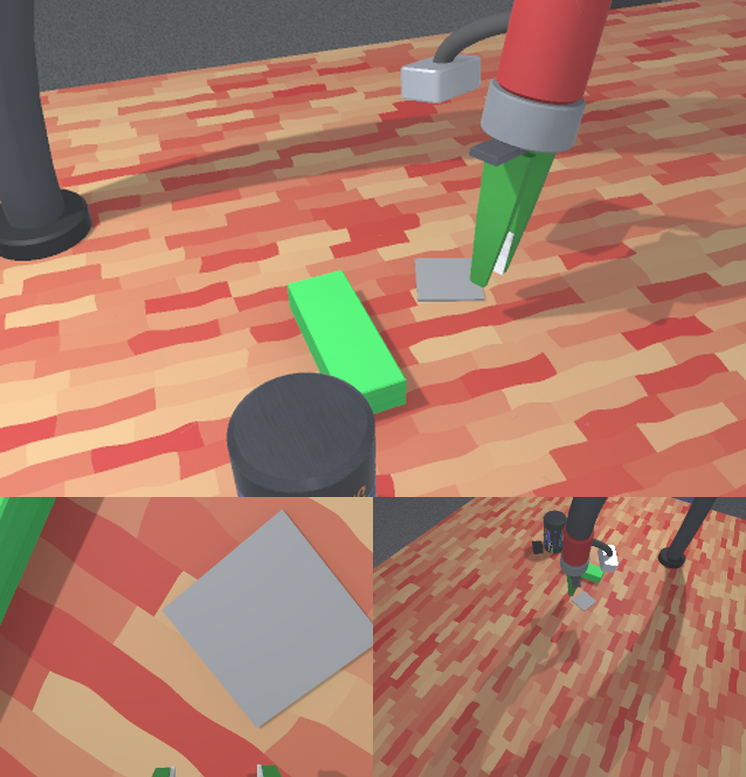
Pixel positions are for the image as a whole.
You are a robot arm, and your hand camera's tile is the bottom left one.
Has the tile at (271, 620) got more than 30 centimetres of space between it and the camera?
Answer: no
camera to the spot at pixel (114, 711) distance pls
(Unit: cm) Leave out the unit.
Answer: 17.8
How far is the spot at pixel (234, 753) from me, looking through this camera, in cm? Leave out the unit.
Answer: 16.8
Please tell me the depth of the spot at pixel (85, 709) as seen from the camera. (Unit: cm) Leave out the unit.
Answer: 18.1
